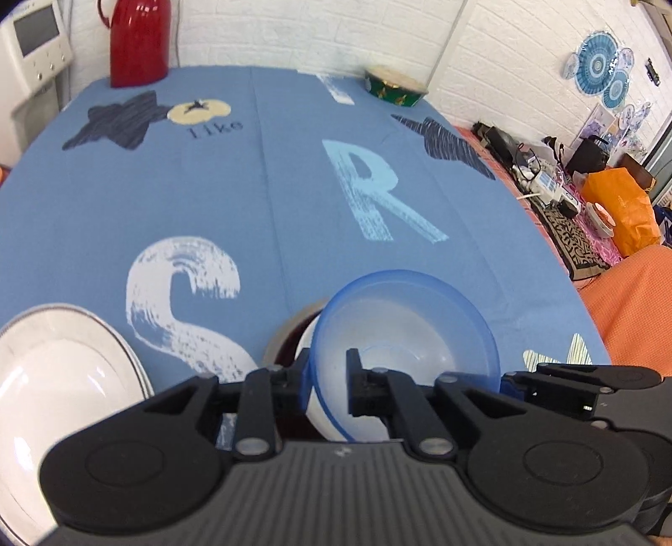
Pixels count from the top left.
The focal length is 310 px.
- Can you measure the blue printed cloth located at column 294, row 189 to point column 598, row 400 in centimetres? Roughly is fine. Leave out the unit.
= 34
- Can you measure point column 583, row 318 to point column 212, row 184 in centimetres? Roughly is fine. Leave out the unit.
= 54
- Can you measure point column 403, row 194 to point column 460, row 244 in centimetres? Roughly is fine. Leave out the unit.
= 10
- Can you measure point column 164, row 324 to point column 135, row 393 in centimetres? Roughly is fine. Leave out the unit.
= 7
